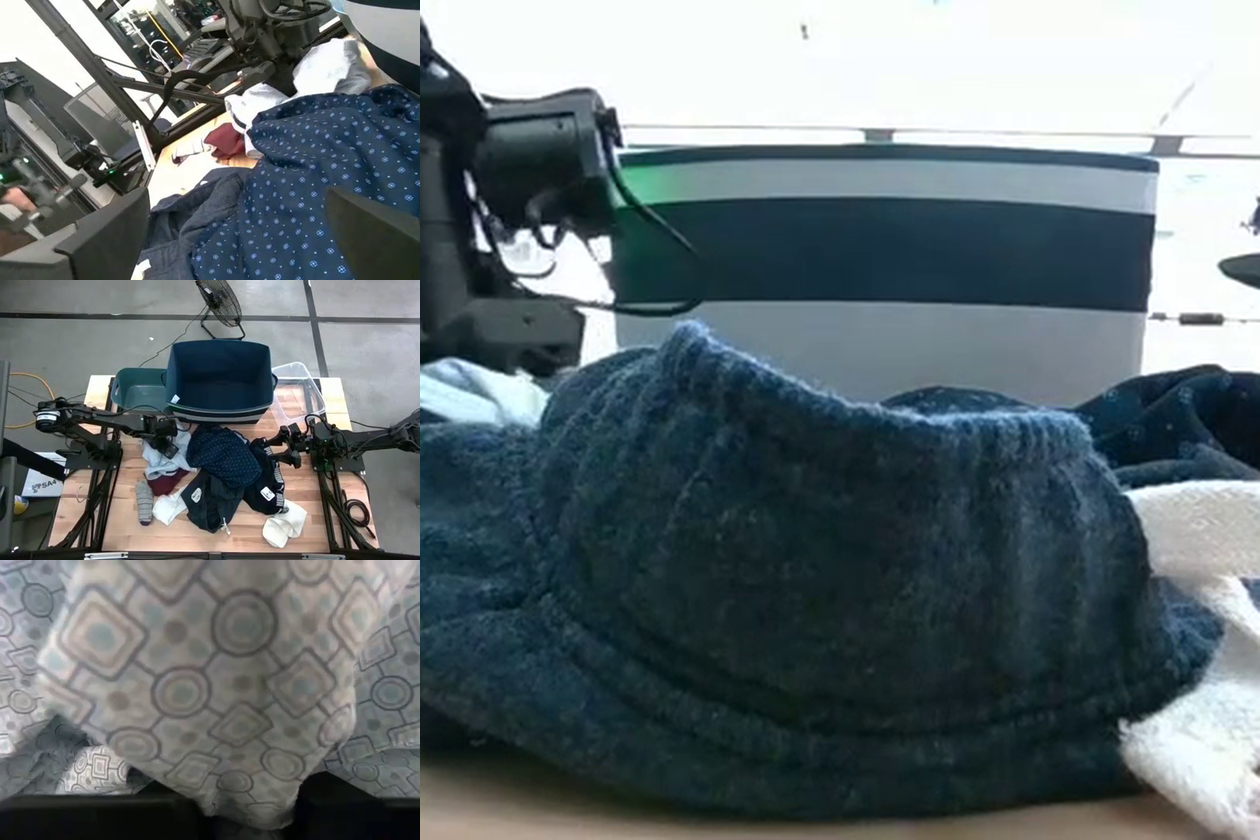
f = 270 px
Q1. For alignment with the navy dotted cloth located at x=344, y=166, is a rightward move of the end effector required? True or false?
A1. true

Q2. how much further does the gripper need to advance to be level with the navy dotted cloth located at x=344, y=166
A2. 0.105 meters

